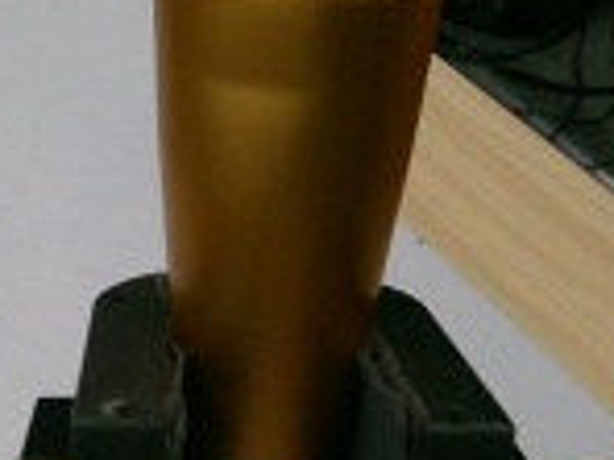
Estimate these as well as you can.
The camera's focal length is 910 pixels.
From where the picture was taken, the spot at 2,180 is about 0.340 m away.
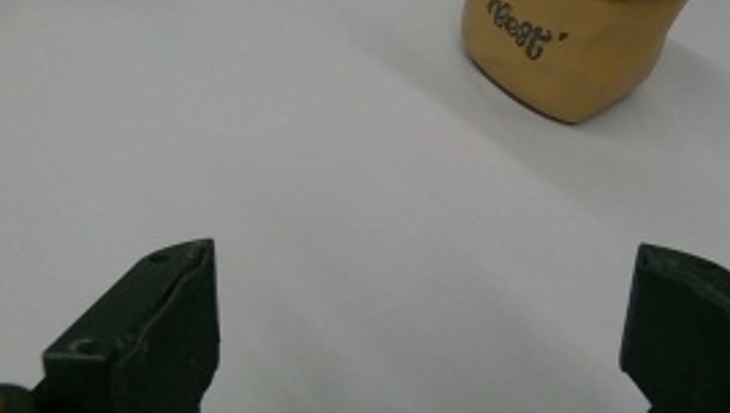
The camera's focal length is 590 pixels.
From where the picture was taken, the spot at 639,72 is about 0.238 m away.
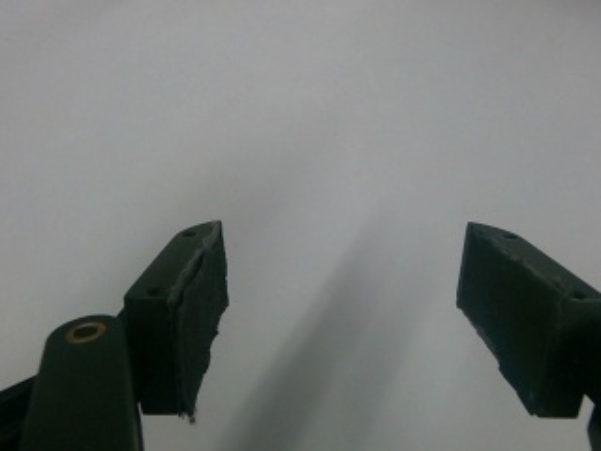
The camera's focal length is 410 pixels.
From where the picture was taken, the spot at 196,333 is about 0.079 m away.
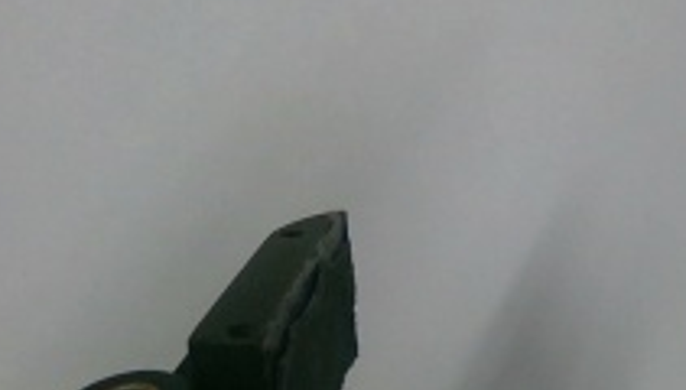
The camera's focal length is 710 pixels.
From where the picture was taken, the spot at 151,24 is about 0.215 m away.
